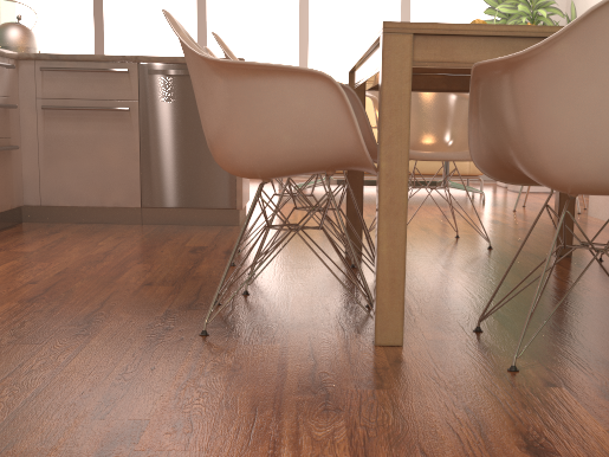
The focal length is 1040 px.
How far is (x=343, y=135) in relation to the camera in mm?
2752

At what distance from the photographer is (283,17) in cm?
1079

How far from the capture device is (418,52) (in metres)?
2.64

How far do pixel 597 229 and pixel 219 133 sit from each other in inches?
148

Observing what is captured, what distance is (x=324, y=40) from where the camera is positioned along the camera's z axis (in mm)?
10806

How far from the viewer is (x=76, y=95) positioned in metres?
5.78

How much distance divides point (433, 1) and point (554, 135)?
8.63 metres

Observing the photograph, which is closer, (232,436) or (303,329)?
(232,436)

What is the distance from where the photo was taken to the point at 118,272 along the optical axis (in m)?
3.96

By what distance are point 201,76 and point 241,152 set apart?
0.22 metres

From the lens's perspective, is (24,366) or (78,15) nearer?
(24,366)

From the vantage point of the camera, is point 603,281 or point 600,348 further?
point 603,281

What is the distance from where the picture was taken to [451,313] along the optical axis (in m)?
3.20

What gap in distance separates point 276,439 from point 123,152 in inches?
162

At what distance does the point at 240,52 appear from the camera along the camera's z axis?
35.5 ft

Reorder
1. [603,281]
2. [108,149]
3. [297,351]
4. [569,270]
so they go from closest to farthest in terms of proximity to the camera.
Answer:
[297,351] < [603,281] < [569,270] < [108,149]

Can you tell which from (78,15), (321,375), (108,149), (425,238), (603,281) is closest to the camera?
(321,375)

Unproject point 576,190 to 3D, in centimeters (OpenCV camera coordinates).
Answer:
(64, -9, 247)

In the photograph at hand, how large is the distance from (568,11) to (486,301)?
7901mm

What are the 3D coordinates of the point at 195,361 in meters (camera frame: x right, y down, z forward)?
(-0.26, 0.32, 2.50)

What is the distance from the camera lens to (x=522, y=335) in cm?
245

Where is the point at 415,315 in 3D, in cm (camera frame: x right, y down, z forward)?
(34, 26, 315)

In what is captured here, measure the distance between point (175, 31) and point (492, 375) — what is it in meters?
1.22
